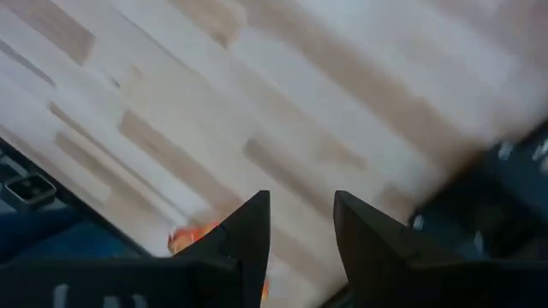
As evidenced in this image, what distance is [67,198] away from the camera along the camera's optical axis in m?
0.413

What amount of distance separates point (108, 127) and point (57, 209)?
16.0cm

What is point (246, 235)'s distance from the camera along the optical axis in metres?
0.069

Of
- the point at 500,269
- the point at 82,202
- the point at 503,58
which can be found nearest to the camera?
the point at 500,269

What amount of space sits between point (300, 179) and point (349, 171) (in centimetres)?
5.7

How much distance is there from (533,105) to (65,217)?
605 mm

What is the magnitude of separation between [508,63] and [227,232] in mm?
309

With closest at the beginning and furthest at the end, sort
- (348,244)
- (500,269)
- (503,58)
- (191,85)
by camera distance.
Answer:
(500,269), (348,244), (503,58), (191,85)

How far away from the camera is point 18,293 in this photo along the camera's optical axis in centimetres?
3.5

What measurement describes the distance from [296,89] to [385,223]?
244 mm

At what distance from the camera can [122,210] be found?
0.403 m

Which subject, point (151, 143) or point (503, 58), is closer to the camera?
point (503, 58)

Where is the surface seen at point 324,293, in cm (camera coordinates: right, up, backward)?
(6.2, -18.1, -36.6)

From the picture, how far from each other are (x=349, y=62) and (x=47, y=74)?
39.4 centimetres

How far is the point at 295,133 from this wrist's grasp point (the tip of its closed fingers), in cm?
21.1

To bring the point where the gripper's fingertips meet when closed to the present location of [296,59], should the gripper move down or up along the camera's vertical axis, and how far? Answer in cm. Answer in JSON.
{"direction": "up", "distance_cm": 12.1}

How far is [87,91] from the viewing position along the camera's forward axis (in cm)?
36.1

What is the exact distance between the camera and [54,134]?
39.2 cm

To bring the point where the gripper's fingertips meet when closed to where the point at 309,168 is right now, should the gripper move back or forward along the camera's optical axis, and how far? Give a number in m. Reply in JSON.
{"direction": "forward", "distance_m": 0.214}

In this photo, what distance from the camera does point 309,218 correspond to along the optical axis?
34.1 cm

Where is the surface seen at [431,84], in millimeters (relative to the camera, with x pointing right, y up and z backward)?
(152, 72, -272)

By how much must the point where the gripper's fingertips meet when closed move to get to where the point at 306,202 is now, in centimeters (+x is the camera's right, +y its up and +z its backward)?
(2.4, -3.7, -22.7)

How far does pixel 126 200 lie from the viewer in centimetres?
39.7

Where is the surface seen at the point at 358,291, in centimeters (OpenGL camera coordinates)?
(2.4, -4.0, -8.1)

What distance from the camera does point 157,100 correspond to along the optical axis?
1.124 ft

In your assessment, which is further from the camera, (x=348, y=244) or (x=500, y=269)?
(x=348, y=244)

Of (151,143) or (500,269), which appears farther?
(151,143)
